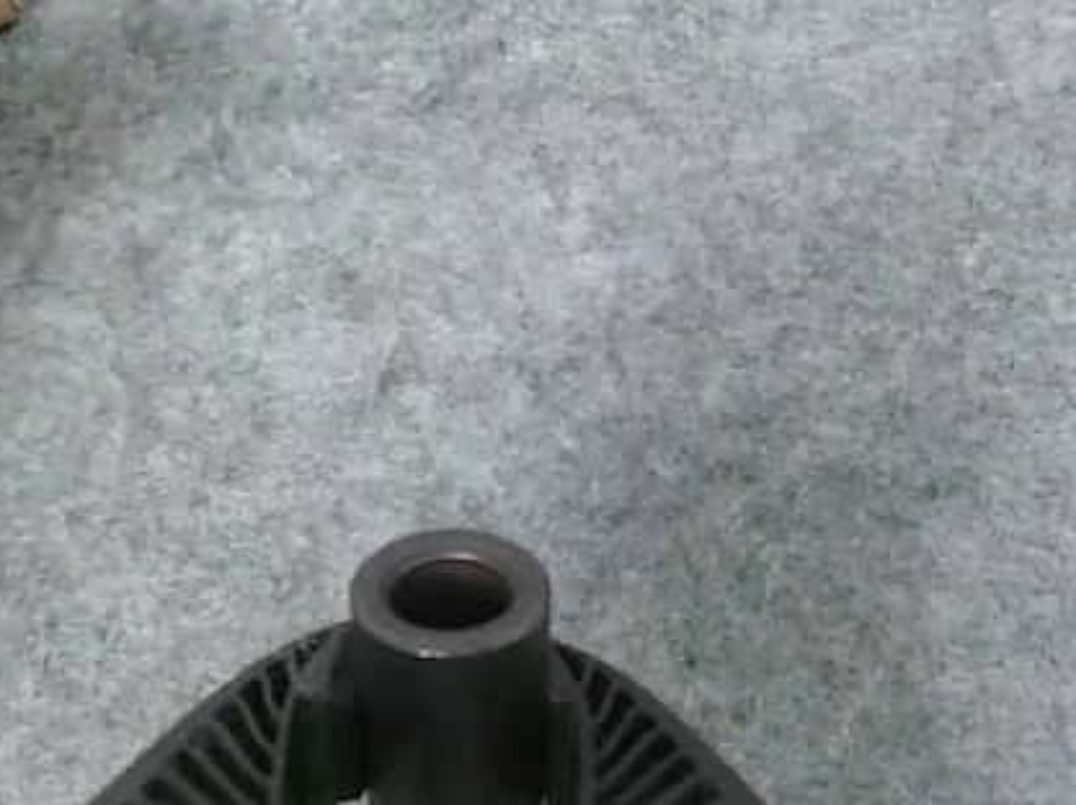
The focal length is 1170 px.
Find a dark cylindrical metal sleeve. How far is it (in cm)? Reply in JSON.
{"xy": [442, 666], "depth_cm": 10.9}
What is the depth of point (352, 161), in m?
0.259
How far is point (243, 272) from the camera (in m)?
0.251
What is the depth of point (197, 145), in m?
0.264
